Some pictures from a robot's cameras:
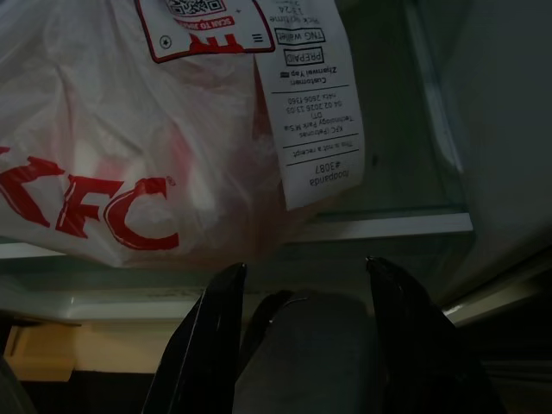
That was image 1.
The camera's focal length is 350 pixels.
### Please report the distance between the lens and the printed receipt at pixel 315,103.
6.8 in

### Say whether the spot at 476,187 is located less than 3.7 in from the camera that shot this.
no

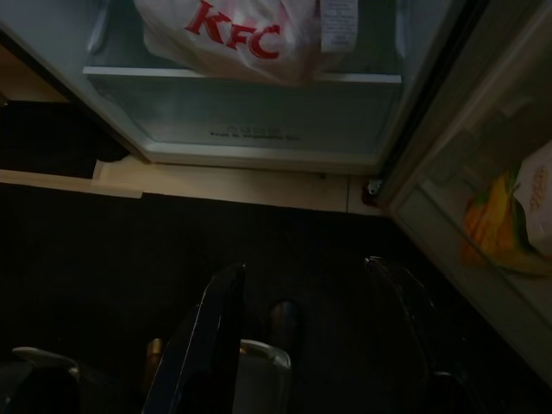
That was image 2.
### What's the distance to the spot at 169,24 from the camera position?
15.6 in

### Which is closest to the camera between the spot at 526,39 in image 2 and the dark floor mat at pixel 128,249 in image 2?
the spot at 526,39 in image 2

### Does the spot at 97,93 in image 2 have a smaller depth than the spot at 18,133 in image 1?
no

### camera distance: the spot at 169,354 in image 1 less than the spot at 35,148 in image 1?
yes

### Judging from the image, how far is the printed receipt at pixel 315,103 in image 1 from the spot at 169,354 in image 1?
5.4 in

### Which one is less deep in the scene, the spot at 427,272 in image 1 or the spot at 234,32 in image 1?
the spot at 234,32 in image 1

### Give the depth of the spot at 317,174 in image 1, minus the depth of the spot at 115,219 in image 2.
-23.5 in

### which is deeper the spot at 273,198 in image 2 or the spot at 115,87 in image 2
the spot at 273,198 in image 2

